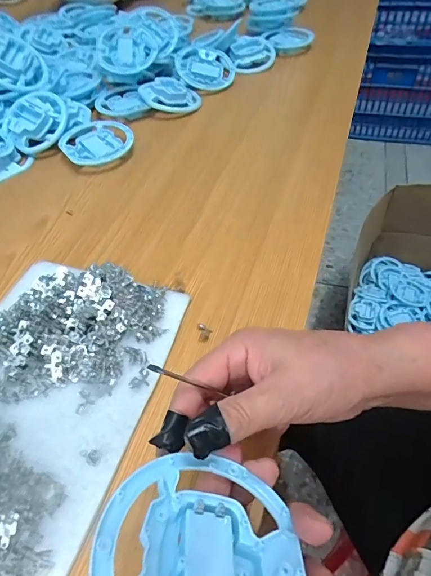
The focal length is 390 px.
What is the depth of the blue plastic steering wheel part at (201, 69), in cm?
68.0
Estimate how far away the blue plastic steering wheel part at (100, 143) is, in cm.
56.4
